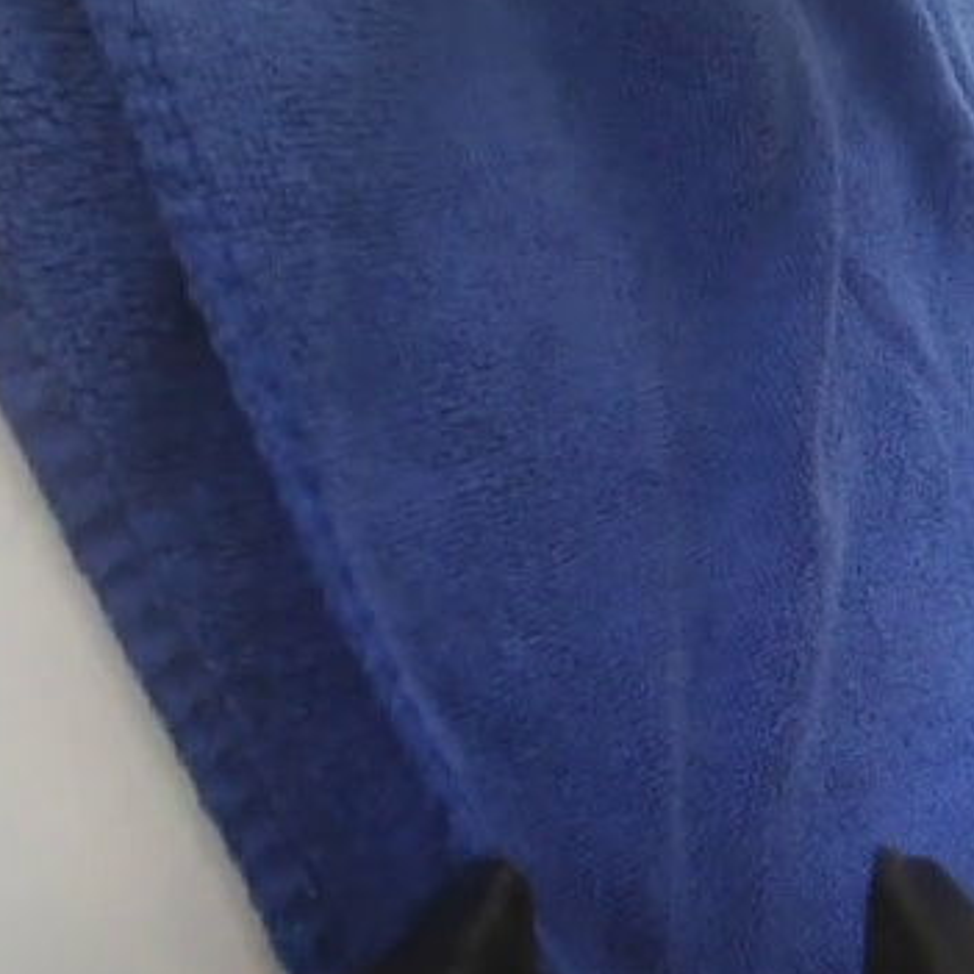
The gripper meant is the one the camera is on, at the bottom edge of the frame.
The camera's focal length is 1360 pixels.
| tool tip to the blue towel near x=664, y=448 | 7.1 centimeters |
